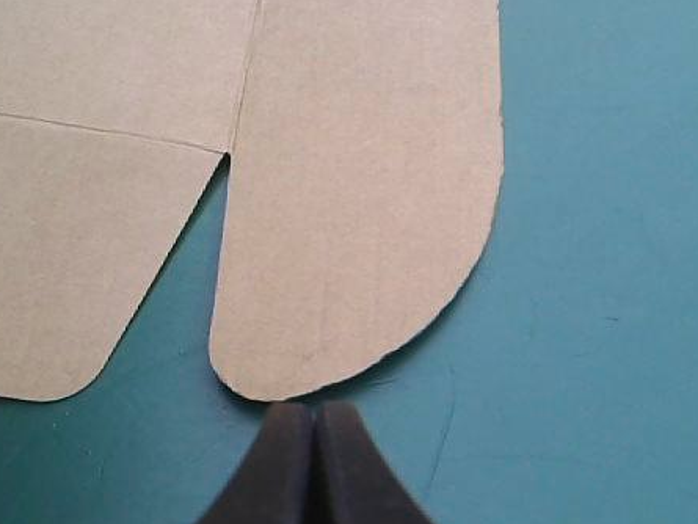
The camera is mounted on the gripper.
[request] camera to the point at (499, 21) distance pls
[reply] 0.322m
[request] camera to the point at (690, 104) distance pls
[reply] 0.308m
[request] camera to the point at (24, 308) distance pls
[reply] 0.248m
